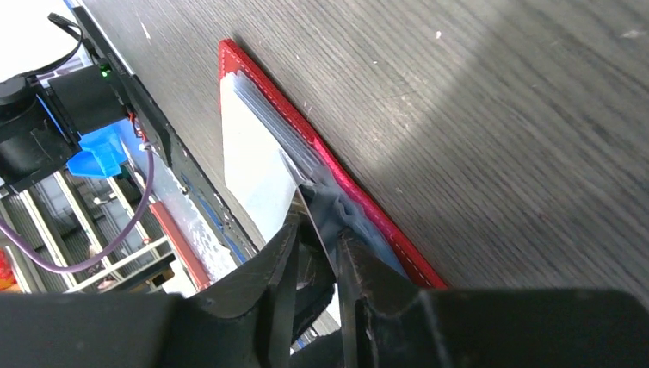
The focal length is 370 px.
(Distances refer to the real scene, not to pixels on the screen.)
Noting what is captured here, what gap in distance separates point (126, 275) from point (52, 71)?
12.486ft

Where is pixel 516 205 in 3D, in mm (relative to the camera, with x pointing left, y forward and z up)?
(-42, 81, -5)

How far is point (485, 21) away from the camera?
6.7 cm

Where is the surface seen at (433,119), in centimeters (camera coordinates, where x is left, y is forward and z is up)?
(-2.6, 8.8, 1.5)

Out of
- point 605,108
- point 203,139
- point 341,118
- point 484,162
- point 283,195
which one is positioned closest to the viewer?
point 605,108

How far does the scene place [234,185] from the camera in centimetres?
21.1

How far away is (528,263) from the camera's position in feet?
0.28

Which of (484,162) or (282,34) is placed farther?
(282,34)

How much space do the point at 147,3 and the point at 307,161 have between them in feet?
0.54

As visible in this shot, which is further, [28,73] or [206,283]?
[206,283]

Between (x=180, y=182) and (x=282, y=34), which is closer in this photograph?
(x=282, y=34)

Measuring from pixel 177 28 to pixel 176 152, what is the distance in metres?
0.20

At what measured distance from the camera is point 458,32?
72mm

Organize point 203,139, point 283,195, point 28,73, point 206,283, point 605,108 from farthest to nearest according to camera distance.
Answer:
point 206,283, point 28,73, point 203,139, point 283,195, point 605,108

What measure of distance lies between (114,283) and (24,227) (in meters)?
1.02

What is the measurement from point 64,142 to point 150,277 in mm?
3829

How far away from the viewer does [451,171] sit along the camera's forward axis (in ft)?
0.30

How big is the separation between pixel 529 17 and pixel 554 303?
1.92 inches

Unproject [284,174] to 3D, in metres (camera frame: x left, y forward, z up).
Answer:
(0.016, 0.148, 0.004)

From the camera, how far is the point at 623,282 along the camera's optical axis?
70 millimetres

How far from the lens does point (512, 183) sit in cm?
7.9

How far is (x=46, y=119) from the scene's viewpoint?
0.35 m

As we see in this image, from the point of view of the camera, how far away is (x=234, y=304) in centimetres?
7.0
